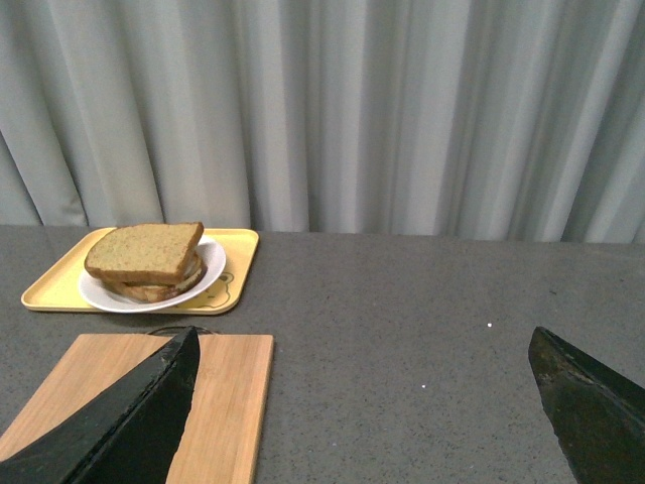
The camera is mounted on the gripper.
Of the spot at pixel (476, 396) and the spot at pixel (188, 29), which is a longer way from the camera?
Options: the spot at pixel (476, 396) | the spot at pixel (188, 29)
the spot at pixel (188, 29)
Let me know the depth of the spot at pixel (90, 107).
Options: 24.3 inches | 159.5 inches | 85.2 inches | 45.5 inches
24.3 inches
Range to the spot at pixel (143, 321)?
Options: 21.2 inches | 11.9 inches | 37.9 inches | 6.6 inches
21.2 inches
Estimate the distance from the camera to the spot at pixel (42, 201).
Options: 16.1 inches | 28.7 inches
28.7 inches
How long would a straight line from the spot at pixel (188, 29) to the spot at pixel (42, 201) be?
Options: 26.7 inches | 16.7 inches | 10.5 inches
16.7 inches
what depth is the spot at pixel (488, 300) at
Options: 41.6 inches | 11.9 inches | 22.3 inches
22.3 inches
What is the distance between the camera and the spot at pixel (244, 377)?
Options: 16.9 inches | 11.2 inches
16.9 inches
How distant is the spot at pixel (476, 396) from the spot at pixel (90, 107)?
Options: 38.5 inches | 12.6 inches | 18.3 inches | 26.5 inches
26.5 inches
